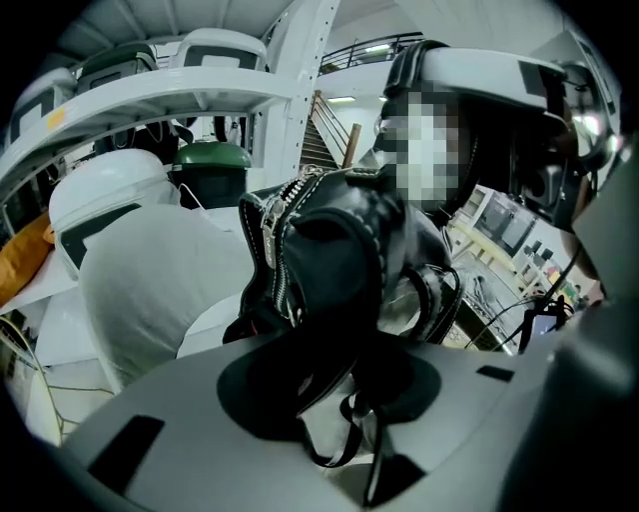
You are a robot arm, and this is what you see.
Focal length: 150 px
Hey, which is nearer the camera, the black bag at (334, 250) or the spot at (210, 207)?
[A] the spot at (210, 207)
[B] the black bag at (334, 250)
B
Hey, which is nearer the camera, the spot at (237, 288) or the spot at (197, 288)?
[A] the spot at (237, 288)
[B] the spot at (197, 288)
B
Hey, which is nearer the camera, the spot at (319, 137) or the spot at (243, 137)?
[A] the spot at (243, 137)
[B] the spot at (319, 137)
A
How far is the spot at (334, 136) from where the picture was taken?
[A] 1889.3 centimetres
[B] 359.3 centimetres
[C] 1086.4 centimetres
[D] 624.8 centimetres
B
Judge whether the spot at (360, 148) lies more than 220 centimetres away from the camera.
[A] Yes
[B] No
A
What is the direct line distance between the spot at (210, 207) and the black bag at (334, 250)?
[A] 115.7 centimetres
[B] 62.1 centimetres
B
